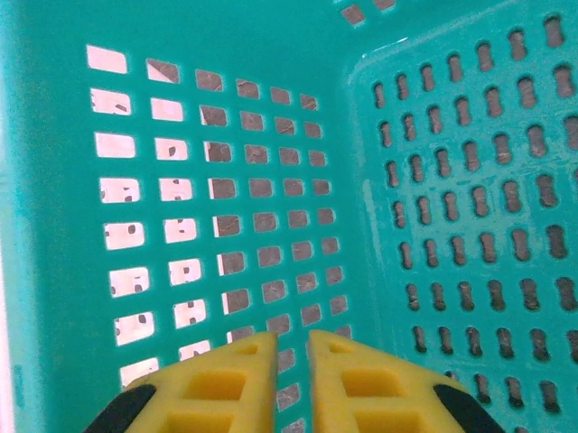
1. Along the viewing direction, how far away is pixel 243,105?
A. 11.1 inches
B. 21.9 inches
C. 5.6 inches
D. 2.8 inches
C.
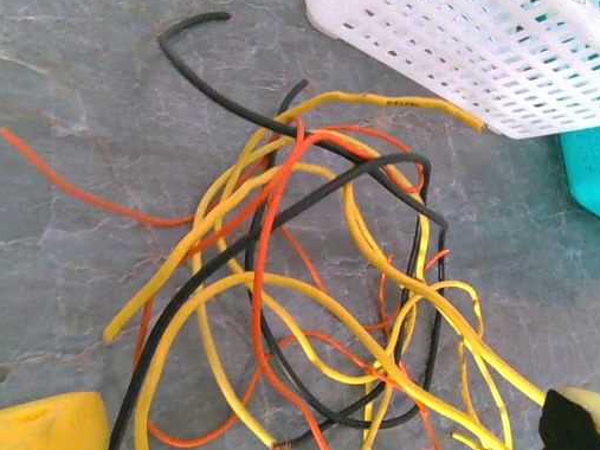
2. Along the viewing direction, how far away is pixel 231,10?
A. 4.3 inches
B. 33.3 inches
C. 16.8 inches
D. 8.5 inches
D.
